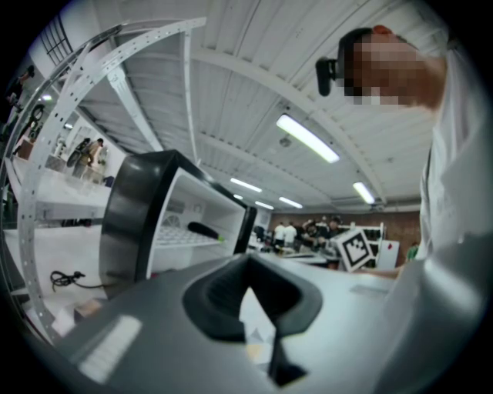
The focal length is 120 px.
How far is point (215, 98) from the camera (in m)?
1.559
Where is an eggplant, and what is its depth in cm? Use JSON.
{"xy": [202, 230], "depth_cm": 44.5}
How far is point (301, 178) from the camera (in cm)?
339.9
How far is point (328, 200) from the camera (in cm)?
388.4
